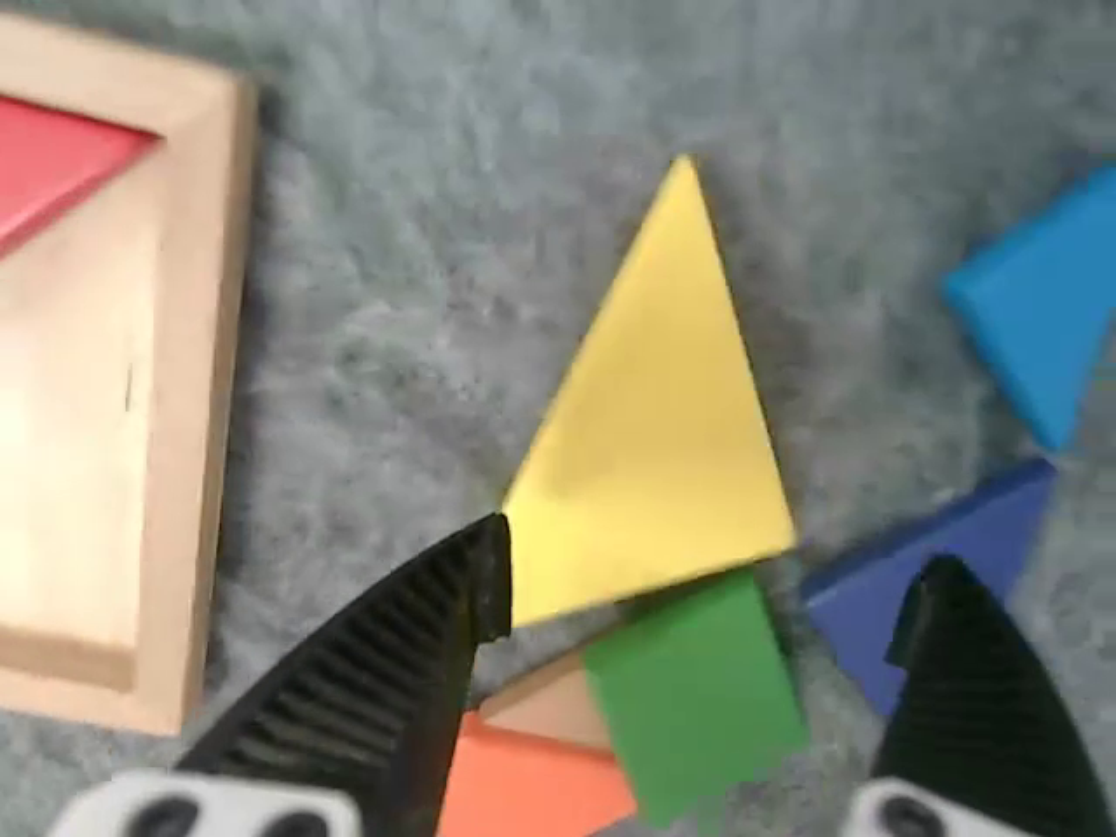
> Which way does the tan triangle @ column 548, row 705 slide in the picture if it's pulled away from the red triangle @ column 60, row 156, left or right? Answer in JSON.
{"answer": "right"}
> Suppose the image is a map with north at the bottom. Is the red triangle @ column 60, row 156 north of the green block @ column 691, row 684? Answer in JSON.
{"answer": "no"}
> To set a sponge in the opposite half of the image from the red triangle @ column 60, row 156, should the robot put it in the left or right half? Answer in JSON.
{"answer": "right"}
